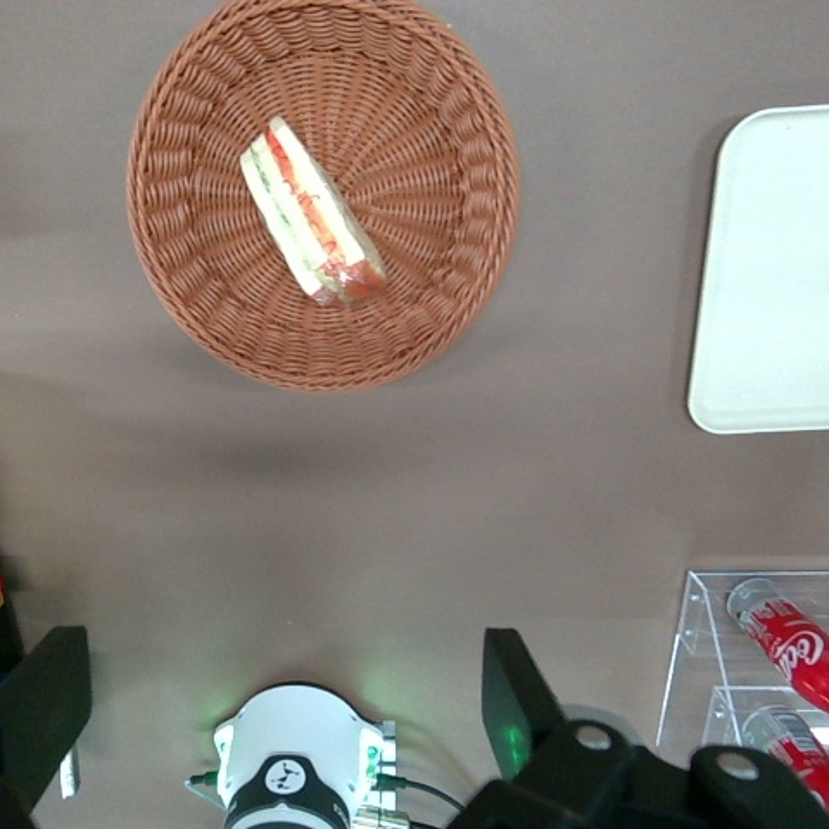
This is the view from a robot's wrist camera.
- Teleop check — nudging the hand 70 centimetres forward, would it still be short of the sandwich? Return JSON.
- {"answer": false}
- Please report the left/right offset of the basket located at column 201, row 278 from the gripper. [centimetres] Return JSON. Count right as positive.
- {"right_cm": -10.2}
- Would the gripper still be short of the basket after advancing 30 centimetres in the direction it points? Return JSON.
- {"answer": true}
- How much should the hand move up or down, in its own frame, to line up with the sandwich in centimetres? Return JSON. Use signs: + is up.
- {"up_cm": 14.7}
